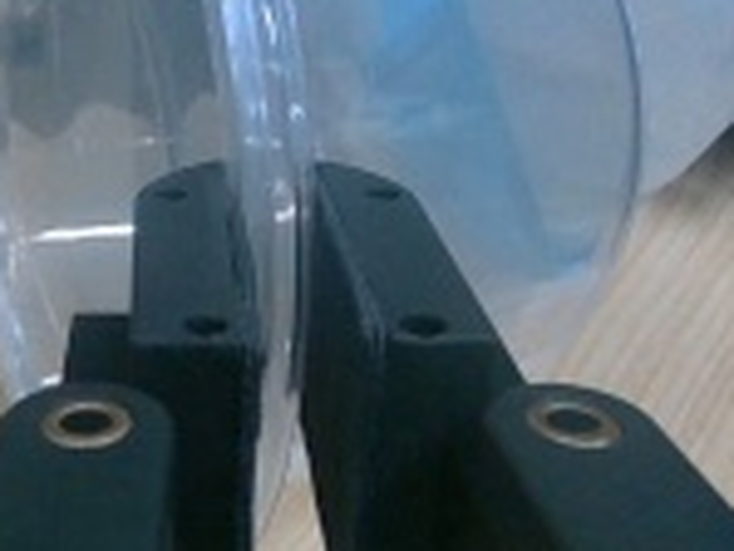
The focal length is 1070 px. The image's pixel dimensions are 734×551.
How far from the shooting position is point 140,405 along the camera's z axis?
0.07m

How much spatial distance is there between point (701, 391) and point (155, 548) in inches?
14.60

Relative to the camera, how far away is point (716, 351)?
0.42 metres

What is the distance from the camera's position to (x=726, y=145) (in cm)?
52.0

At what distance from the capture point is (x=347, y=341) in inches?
3.41

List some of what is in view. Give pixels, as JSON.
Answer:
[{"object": "clear plastic cup", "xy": [307, 51]}]

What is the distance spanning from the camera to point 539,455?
0.07m

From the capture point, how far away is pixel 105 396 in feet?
0.24

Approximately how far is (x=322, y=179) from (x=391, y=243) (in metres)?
0.01

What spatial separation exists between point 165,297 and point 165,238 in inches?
0.41

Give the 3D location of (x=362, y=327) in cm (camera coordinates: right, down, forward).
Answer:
(-0.1, 0.4, 8.2)

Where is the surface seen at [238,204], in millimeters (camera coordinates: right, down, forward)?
(-12, -7, 100)

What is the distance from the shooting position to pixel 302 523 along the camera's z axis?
337 millimetres

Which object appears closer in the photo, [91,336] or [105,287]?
[91,336]

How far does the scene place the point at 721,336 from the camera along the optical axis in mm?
431

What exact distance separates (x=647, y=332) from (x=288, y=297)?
34.3 centimetres

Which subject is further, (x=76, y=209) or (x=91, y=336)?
(x=76, y=209)
